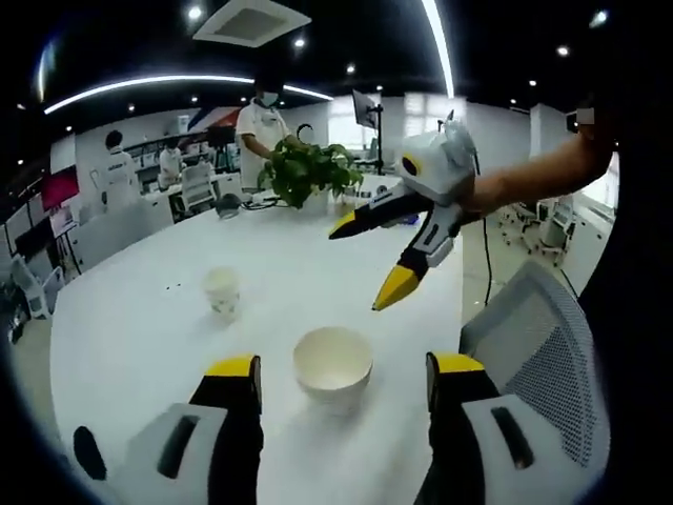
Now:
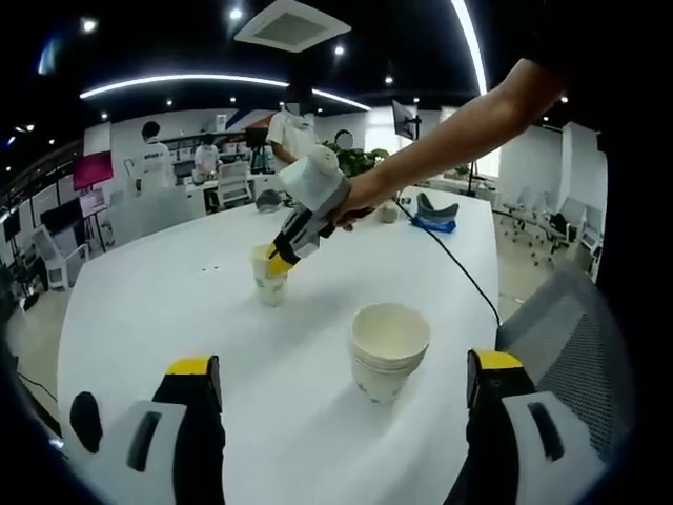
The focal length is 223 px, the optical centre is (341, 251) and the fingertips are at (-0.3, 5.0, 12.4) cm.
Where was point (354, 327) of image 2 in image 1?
[295, 355]
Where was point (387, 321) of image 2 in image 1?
[327, 347]
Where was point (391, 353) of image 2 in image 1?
[334, 377]
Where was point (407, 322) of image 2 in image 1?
[348, 346]
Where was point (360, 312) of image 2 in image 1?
[302, 338]
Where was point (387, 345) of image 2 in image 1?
[330, 369]
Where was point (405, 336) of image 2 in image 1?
[347, 361]
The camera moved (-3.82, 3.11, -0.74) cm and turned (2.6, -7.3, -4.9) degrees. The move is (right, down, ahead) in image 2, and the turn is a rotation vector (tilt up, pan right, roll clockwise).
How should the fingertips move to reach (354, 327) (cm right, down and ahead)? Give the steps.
In image 1: (295, 355)
Lens distortion: too large to triangulate
Estimated depth ≈ 19.4 cm
Right of the camera ≈ 1.2 cm
Down from the camera ≈ 6.9 cm
Offset = (right, down, depth) - fingertips = (1.2, 6.9, 19.4) - (-0.3, 5.0, 12.4) = (1.5, 1.9, 7.0) cm
Between the fingers? no
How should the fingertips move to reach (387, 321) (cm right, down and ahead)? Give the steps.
In image 1: (327, 347)
Lens distortion: too large to triangulate
Estimated depth ≈ 21.3 cm
Right of the camera ≈ 4.6 cm
Down from the camera ≈ 7.0 cm
Offset = (right, down, depth) - fingertips = (4.6, 7.0, 21.3) - (-0.3, 5.0, 12.4) = (4.9, 2.0, 8.9) cm
Between the fingers? no
